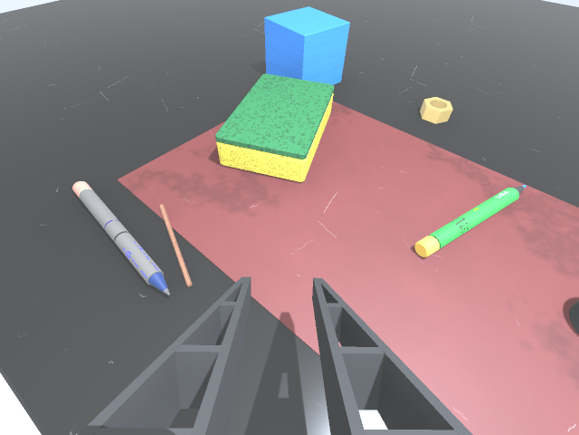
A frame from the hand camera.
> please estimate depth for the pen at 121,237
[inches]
7.7 in.
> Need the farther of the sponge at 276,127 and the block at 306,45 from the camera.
The block.
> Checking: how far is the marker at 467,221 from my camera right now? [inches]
8.3 in.
